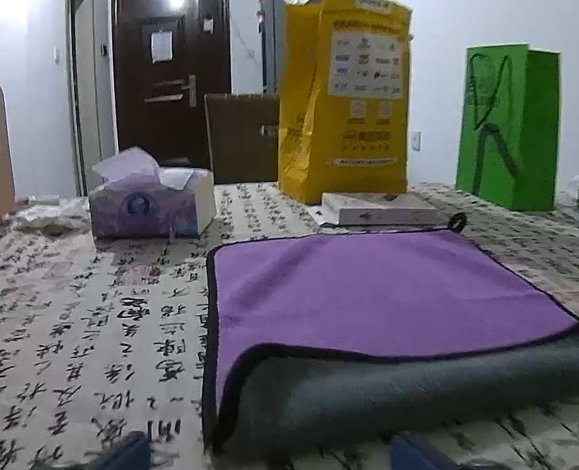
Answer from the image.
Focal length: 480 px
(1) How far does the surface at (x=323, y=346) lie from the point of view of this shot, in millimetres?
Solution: Looks like 299 mm.
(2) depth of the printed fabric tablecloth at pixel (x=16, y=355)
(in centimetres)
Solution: Its depth is about 28.8 cm.
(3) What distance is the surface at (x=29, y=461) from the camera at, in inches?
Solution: Maybe 7.6 in.
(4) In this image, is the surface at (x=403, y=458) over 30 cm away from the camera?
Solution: no
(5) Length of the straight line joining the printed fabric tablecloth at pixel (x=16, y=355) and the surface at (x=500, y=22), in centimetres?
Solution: Estimated: 156.2 cm.
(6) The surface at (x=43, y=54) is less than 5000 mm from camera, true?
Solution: yes
